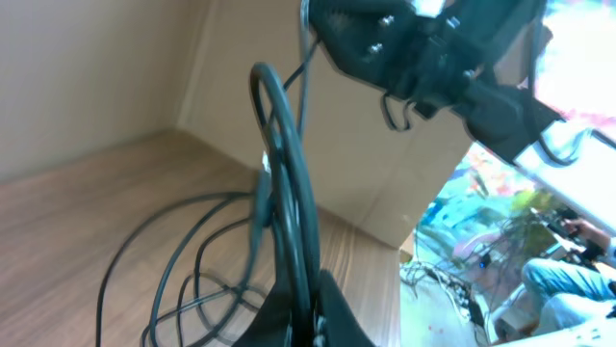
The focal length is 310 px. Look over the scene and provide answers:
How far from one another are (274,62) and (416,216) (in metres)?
0.586

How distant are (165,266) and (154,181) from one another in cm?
25.3

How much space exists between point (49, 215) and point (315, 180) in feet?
2.041

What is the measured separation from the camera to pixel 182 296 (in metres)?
0.517

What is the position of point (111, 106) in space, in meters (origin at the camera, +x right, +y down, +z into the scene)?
(-0.453, -0.155, 0.709)

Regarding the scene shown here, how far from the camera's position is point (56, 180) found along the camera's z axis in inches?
23.92

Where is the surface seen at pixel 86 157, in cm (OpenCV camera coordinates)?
(-50.3, -3.8, 69.9)

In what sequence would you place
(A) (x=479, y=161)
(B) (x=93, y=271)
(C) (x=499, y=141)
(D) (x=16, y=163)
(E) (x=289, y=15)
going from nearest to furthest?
(C) (x=499, y=141) < (B) (x=93, y=271) < (D) (x=16, y=163) < (E) (x=289, y=15) < (A) (x=479, y=161)

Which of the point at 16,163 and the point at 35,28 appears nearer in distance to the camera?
the point at 35,28

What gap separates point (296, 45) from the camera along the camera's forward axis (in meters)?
0.819

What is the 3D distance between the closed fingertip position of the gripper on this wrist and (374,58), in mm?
199

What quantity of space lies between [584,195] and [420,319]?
1994mm

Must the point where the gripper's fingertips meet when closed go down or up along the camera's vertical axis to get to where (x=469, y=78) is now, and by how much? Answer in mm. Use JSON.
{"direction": "up", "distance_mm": 118}

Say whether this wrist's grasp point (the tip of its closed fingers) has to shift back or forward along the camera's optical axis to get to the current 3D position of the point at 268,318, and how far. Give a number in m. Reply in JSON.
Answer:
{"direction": "back", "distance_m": 0.032}

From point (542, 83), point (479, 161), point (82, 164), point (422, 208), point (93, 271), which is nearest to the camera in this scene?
point (93, 271)

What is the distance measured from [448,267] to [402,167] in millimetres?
2031

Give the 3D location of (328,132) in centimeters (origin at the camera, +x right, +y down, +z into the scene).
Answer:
(5.6, -11.7, 87.7)

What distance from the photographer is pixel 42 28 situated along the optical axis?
503mm

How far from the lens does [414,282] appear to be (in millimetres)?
2296

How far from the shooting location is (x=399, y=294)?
76.6 centimetres

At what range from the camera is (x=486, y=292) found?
2.367 meters

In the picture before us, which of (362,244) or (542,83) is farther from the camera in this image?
(542,83)

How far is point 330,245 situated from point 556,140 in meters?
0.606

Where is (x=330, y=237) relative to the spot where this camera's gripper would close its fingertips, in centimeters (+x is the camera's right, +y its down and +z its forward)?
(6.1, 13.7, 74.8)

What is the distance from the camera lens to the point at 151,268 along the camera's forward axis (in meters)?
0.538

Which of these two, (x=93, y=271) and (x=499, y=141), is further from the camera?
(x=93, y=271)

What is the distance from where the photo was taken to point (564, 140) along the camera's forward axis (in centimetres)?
26.9
